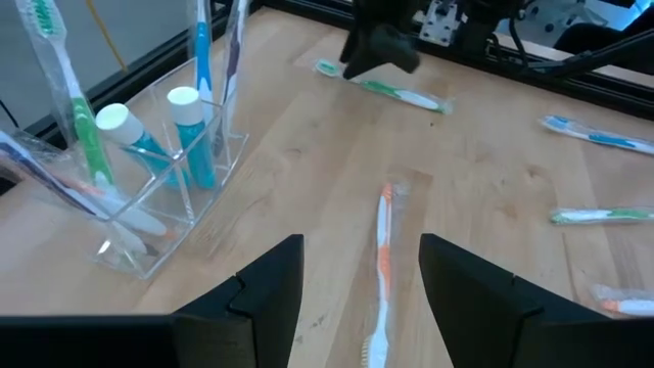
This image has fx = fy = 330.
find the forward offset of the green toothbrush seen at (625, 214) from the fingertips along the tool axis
about 23.1 cm
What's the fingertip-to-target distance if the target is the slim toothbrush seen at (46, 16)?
about 24.5 cm
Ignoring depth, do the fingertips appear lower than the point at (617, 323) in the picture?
no
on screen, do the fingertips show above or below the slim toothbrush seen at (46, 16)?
below
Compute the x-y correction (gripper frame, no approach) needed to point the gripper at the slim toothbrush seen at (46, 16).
left 18.8 cm / up 8.6 cm
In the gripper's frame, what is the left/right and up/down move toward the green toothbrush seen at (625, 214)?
right 31.3 cm / down 9.4 cm
